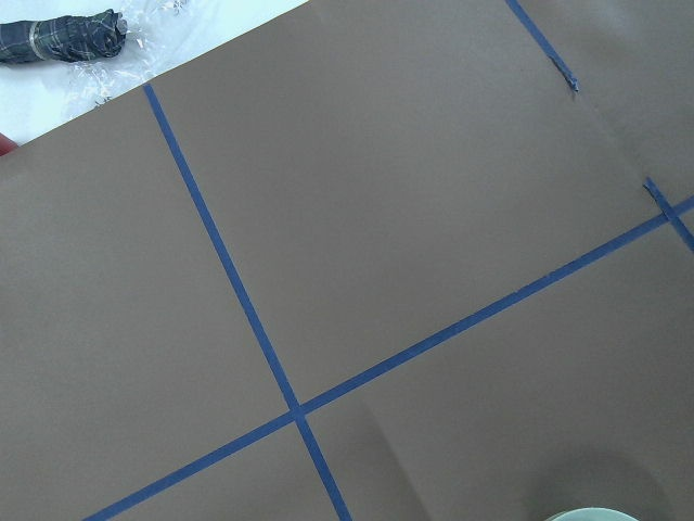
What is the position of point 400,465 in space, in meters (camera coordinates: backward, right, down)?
(-0.446, 0.047, 0.178)

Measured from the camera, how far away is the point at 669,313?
18.10 inches

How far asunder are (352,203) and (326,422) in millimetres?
213

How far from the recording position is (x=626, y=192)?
49.1 cm

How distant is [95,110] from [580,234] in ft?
1.743

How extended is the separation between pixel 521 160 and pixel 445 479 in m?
0.313

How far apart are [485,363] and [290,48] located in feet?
1.294

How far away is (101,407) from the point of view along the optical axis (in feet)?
1.575

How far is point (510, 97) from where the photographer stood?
0.526 m

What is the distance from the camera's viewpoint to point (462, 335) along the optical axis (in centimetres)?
47.0

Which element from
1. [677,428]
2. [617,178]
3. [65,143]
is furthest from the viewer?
[65,143]

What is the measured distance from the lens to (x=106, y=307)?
0.504 meters

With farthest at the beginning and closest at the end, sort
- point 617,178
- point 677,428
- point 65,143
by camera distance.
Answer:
point 65,143 > point 617,178 > point 677,428

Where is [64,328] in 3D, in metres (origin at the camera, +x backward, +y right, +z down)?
(-0.502, -0.282, 0.065)

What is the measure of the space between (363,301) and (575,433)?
0.220 meters

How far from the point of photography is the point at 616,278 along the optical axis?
1.546 ft

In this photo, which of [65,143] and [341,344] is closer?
[341,344]

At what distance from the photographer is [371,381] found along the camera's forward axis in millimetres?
466

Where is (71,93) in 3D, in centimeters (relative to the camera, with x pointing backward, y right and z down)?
(-66.6, -36.6, -22.4)

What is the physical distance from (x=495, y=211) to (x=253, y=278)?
9.75 inches

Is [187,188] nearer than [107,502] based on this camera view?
No

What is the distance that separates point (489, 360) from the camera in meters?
0.462

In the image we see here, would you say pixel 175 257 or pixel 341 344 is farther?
pixel 175 257
